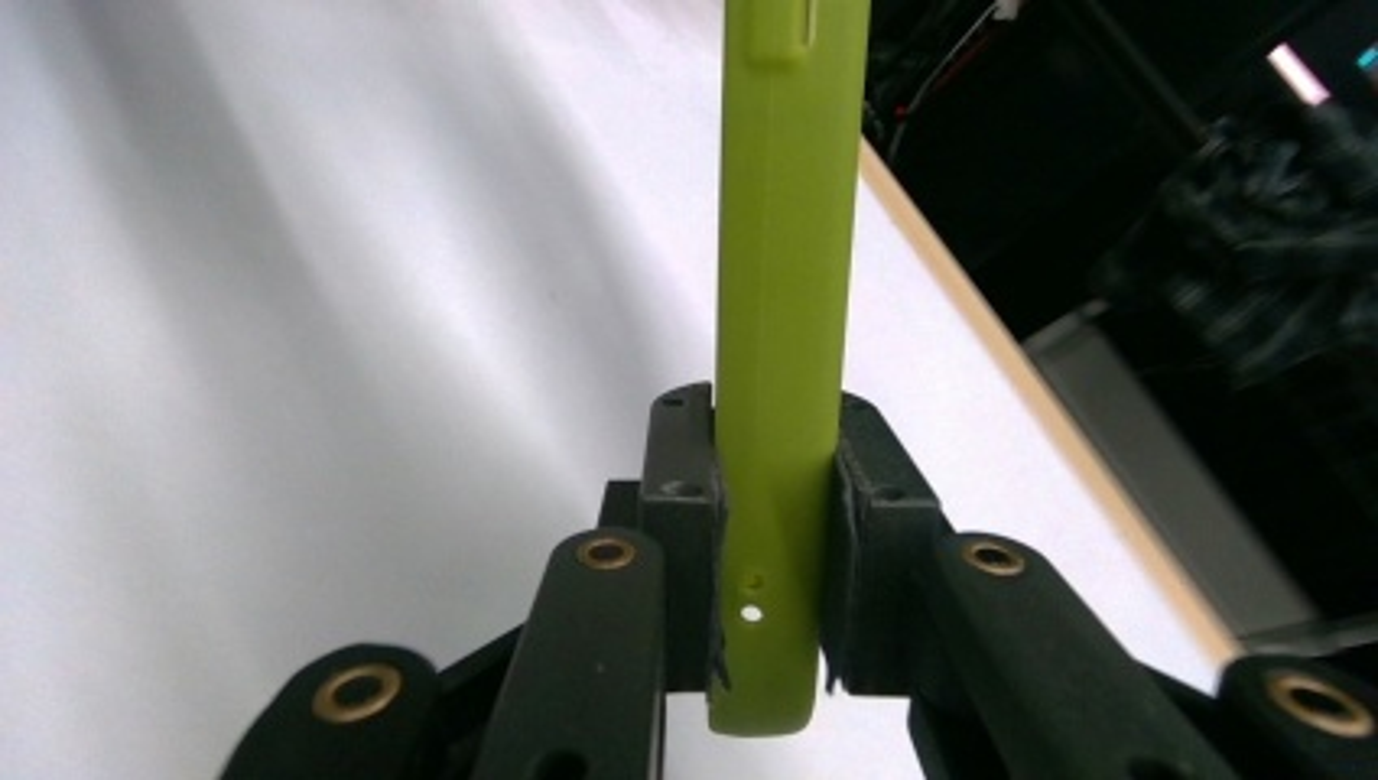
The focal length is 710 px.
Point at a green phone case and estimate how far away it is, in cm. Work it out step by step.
Position in the image: (781, 326)
Opposite edges: (717, 364), (841, 370)
Size in pixels = √((841 - 717)² + (370 - 364)²) = 124 px
Physical size ≈ 1.4 cm
Depth = focal length × physical size / size in pixels = 710 × 1.4 / 124 = 8.0 cm
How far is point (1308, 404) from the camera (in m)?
1.262
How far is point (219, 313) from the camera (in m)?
0.149
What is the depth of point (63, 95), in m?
0.153
